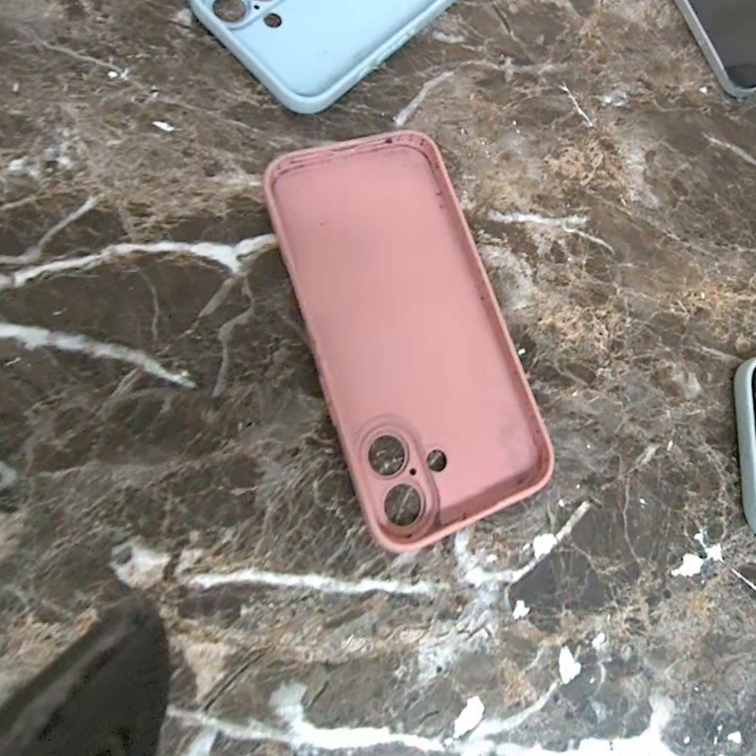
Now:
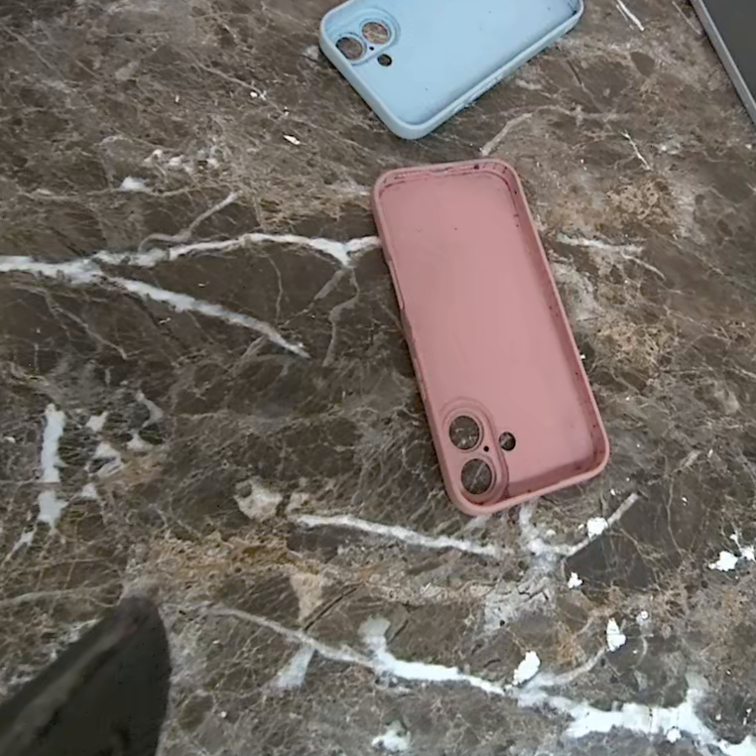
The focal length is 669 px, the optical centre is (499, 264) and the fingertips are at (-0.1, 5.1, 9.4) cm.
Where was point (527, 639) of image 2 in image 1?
[468, 683]
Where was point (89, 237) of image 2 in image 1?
out of view
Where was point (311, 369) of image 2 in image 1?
[198, 401]
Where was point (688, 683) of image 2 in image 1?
[652, 707]
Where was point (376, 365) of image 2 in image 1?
[278, 388]
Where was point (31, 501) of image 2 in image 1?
out of view
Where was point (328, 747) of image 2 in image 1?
out of view
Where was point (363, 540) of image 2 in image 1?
[271, 595]
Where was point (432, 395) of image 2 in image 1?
[345, 416]
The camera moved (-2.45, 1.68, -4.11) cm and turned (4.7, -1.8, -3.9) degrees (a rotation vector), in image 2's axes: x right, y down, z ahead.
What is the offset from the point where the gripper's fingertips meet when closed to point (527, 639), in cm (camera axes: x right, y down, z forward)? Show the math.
Match in image 1: (468, 683)
Lens distortion: small
Without the rotation = (468, 683) rotated by (-4.7, 1.8, 3.9) degrees = (456, 760)
Parallax in y = 760 - 639 = 121 px
Pixels from centre = 760 - 264 = 496 px
Depth = (focal length * move down - pixels from centre * move ahead) / parallax = (669 * 1.68 - 496 * (-4.11)) / 121 = (1123.92 - (-2038.56)) / 121 = 3162.48 / 121 = 26.1 cm
Right of the camera ≈ 1.1 cm
Down from the camera ≈ 13.7 cm
From the fingertips = (right, down, depth) - fingertips = (1.1, 13.7, 26.1) - (-0.1, 5.1, 9.4) = (1.2, 8.6, 16.7) cm
Between the fingers? no
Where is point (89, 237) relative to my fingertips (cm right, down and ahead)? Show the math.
Match in image 1: out of view, so can't triangulate
Depth by eye ≈ 27.0 cm
Right of the camera = (x - centre x) * depth / focal length = (89 - 499) * 27.0 / 669 = -16.5 cm
Down from the camera = (y - centre y) * depth / focal length = (237 - 264) * 27.0 / 669 = -1.1 cm
From the fingertips = (right, down, depth) - fingertips = (-16.5, -1.1, 27.0) - (-0.1, 5.1, 9.4) = (-16.4, -6.2, 17.6) cm
Between the fingers? no
